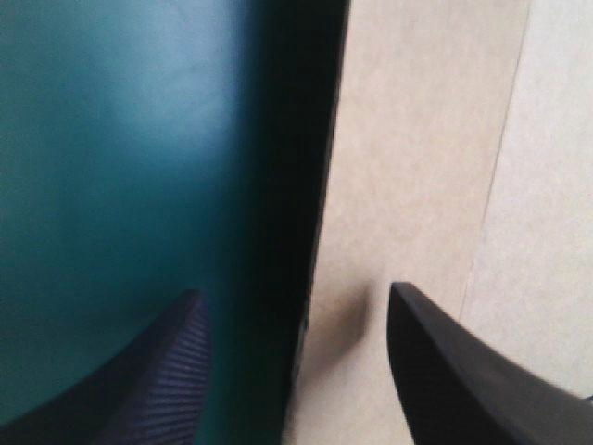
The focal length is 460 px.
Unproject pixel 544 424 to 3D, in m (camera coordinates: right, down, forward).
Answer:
(0.033, 0.029, 0.060)

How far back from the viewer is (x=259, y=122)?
13.6cm

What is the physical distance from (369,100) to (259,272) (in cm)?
6.8

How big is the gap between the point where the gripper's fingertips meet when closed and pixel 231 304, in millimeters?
37

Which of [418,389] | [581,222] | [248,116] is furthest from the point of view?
[581,222]

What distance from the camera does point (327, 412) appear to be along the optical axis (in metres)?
0.132

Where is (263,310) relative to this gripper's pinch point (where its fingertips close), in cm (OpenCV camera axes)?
(-1.1, 0.6, 3.6)

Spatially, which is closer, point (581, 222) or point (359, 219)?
point (359, 219)

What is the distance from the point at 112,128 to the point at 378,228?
7.6 centimetres

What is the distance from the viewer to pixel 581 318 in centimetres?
23.2

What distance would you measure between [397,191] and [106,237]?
8.2 cm

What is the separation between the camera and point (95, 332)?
0.445 ft

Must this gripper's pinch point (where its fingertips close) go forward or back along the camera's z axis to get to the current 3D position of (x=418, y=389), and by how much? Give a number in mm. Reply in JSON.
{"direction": "back", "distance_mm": 24}

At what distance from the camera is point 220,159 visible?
13.5cm

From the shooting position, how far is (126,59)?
11.8cm

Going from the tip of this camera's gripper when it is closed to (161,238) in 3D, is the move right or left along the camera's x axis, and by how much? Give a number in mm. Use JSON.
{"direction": "left", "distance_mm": 40}

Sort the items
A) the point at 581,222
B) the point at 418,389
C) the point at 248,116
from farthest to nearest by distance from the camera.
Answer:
1. the point at 581,222
2. the point at 248,116
3. the point at 418,389

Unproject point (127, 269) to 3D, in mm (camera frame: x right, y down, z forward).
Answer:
(-48, 20, 134)

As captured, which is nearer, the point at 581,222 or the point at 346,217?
the point at 346,217

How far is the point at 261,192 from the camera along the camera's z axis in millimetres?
143

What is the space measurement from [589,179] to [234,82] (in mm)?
166

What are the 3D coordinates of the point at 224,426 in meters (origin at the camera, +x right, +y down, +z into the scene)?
(-0.024, 0.081, 0.164)

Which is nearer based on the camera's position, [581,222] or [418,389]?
[418,389]

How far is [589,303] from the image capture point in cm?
23.1

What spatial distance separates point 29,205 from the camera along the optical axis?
0.392ft

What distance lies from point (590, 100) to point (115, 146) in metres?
0.184
